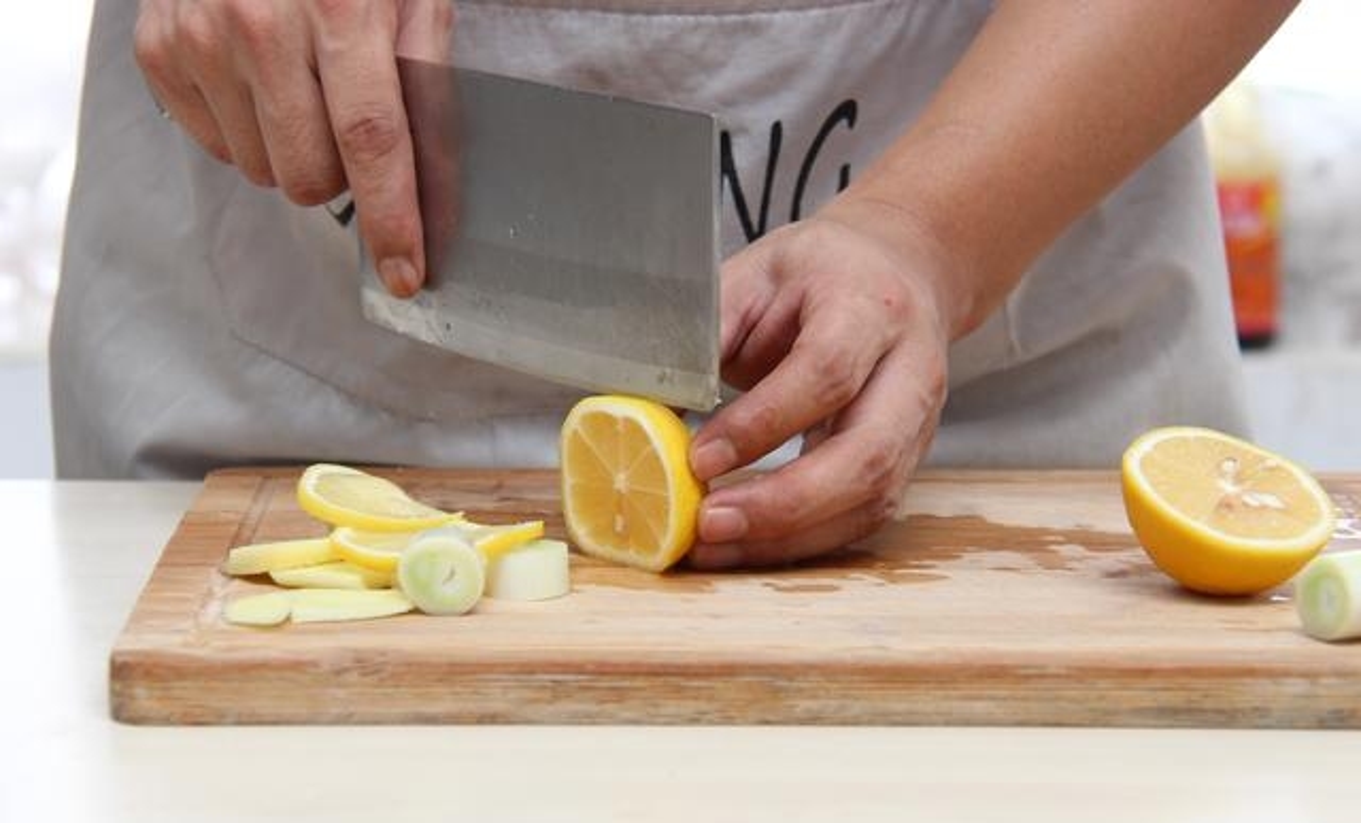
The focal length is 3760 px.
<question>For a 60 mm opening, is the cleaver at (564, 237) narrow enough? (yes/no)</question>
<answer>No</answer>
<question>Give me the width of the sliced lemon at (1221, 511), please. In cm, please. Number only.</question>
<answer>6.3</answer>
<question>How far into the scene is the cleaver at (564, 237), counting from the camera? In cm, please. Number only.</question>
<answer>114.3</answer>
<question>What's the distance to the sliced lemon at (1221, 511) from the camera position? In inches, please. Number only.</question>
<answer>43.3</answer>
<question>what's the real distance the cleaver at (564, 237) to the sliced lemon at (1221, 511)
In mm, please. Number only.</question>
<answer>215</answer>
